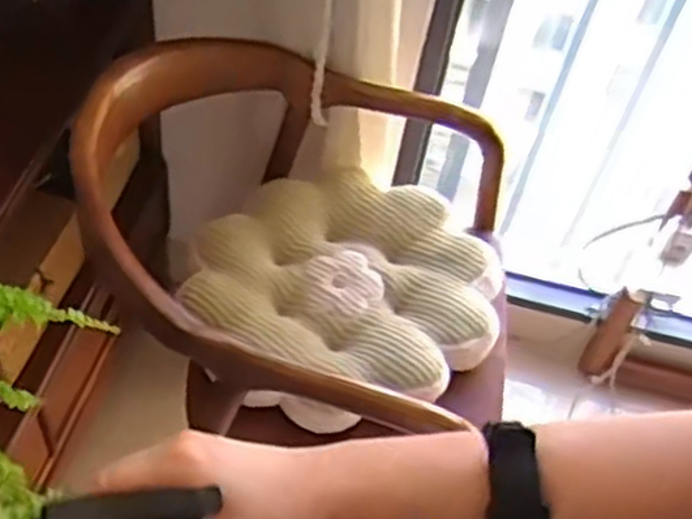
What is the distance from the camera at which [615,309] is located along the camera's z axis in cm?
155.5

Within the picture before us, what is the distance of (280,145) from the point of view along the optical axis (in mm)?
1319

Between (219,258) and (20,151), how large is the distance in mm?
346

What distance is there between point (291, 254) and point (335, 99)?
0.711 feet

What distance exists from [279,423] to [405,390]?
165 mm

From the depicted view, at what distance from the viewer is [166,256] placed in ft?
5.444

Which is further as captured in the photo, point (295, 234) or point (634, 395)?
point (634, 395)

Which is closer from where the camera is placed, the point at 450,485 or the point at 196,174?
the point at 450,485

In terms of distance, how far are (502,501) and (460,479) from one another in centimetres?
2.2

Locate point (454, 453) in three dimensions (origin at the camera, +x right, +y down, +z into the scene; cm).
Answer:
(5.1, 9.4, 43.4)

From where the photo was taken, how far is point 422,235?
4.222 feet

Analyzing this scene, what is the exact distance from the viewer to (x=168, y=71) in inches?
43.87

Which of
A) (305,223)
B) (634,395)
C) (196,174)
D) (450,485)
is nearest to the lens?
(450,485)

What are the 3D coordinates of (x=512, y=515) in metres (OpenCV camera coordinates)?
(0.077, 0.121, 0.424)

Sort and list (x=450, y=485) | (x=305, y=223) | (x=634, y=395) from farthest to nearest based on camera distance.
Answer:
(x=634, y=395)
(x=305, y=223)
(x=450, y=485)

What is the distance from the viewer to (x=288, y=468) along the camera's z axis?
41.6 cm

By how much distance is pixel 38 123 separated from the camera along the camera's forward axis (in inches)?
49.99

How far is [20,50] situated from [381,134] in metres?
0.518

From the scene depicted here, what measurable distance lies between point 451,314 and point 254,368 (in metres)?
0.354

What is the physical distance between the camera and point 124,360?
134.2 centimetres

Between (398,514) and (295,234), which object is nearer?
(398,514)

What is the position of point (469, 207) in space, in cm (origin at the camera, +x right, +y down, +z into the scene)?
(17.6, -7.2, 135.1)

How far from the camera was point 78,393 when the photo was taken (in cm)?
132.7
